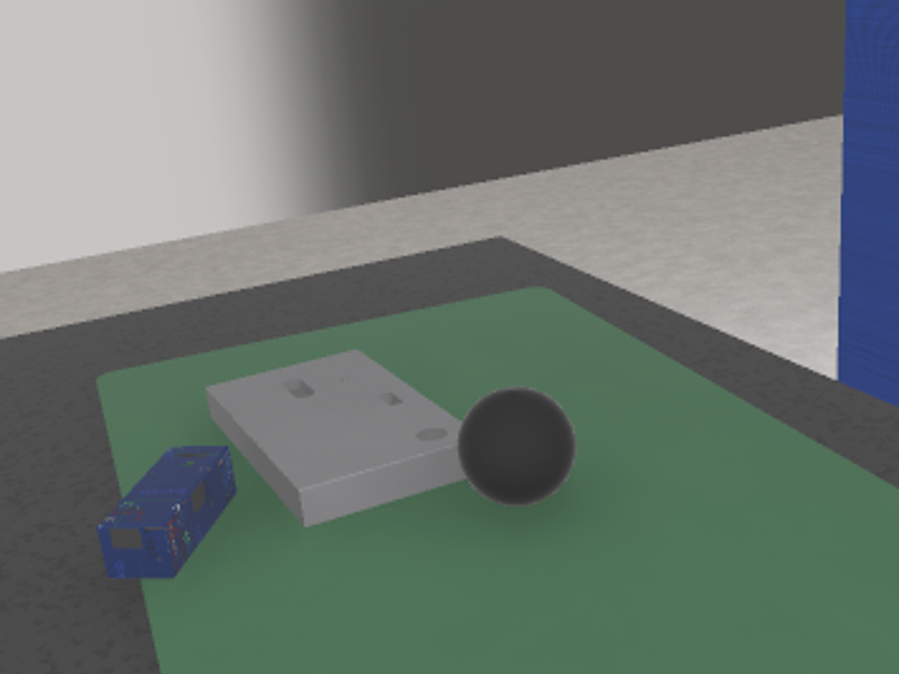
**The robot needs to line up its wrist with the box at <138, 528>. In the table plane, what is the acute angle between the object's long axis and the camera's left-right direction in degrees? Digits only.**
80

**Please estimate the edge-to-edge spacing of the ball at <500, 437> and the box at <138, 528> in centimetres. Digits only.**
9.1

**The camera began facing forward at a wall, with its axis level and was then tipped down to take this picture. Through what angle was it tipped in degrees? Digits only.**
19

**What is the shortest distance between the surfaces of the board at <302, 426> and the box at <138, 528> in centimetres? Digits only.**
1.3

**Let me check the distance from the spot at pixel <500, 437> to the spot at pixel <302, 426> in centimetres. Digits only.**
10.6

